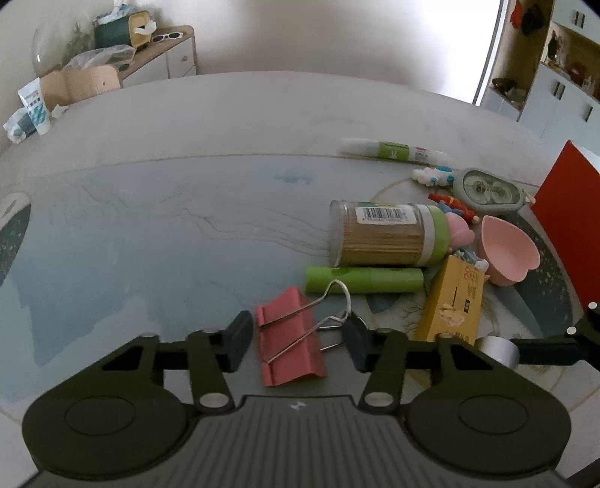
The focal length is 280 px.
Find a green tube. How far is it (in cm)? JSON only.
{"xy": [361, 280], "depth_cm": 18.2}
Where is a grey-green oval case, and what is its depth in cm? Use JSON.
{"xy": [484, 192], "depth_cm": 23.8}
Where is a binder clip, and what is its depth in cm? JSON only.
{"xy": [290, 350], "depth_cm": 15.1}
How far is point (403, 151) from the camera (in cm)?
28.2
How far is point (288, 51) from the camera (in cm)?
90.9
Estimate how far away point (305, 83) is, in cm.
43.4
